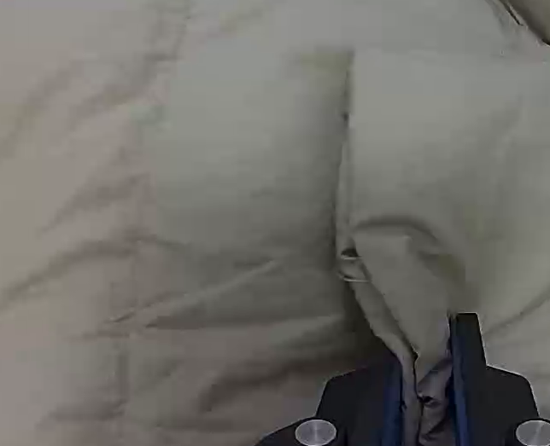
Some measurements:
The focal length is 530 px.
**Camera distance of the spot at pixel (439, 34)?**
6.2 inches

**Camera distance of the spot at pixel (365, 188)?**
5.0 inches

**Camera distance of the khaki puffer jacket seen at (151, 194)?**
5.2 inches

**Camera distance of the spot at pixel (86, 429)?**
4.7 inches

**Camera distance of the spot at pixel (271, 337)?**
4.9 inches

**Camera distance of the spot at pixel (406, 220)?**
4.9 inches

